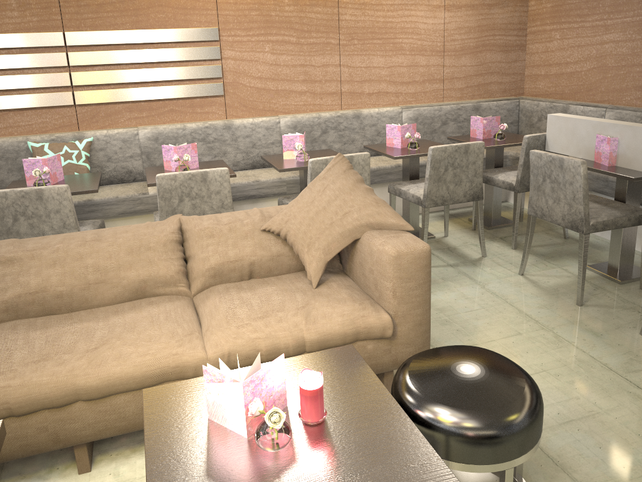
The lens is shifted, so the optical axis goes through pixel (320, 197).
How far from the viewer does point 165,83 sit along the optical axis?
4.14 metres

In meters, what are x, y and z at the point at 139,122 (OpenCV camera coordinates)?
(-1.36, -0.56, 4.15)

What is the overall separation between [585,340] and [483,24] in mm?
3196

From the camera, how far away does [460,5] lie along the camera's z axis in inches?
188

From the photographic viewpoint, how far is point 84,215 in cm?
363

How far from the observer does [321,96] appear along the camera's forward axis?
14.9 feet

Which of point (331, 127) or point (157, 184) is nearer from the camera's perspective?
point (157, 184)

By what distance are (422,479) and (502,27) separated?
4.51m

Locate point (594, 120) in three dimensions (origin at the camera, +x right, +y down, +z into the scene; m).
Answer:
(1.56, -0.44, 3.16)

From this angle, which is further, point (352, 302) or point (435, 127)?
point (435, 127)

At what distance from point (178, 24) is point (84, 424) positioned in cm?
305

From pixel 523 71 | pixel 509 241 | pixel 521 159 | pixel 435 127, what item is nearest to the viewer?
pixel 521 159

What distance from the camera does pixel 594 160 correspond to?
3.20 metres

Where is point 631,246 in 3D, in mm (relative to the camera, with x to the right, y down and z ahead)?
(1782, 281, 3187)

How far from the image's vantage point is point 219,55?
13.8 feet

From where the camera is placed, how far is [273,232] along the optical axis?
2.39 metres

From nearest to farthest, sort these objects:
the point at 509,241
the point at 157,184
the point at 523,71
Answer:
the point at 157,184 → the point at 509,241 → the point at 523,71

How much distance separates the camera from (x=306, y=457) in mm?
1311

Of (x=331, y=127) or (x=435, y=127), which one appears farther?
(x=435, y=127)

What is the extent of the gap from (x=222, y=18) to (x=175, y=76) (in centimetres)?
56

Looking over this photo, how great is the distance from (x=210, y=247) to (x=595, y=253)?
2565 millimetres

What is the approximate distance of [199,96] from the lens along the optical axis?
13.9 ft

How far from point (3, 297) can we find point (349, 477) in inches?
59.1
